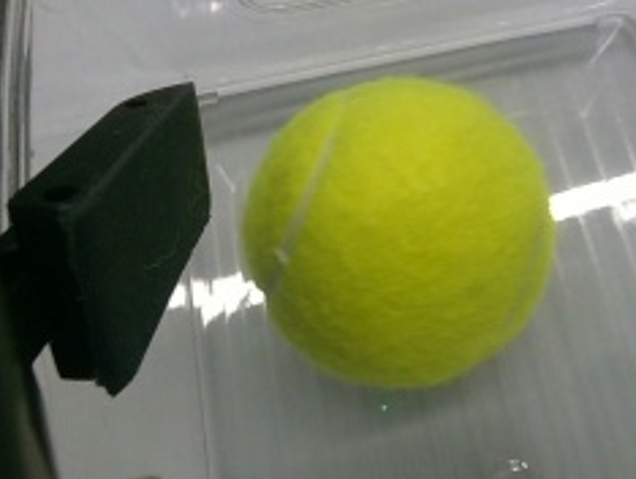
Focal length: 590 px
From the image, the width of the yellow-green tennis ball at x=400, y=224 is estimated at 0.060 m.
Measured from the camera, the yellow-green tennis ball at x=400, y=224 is 0.101 m away.
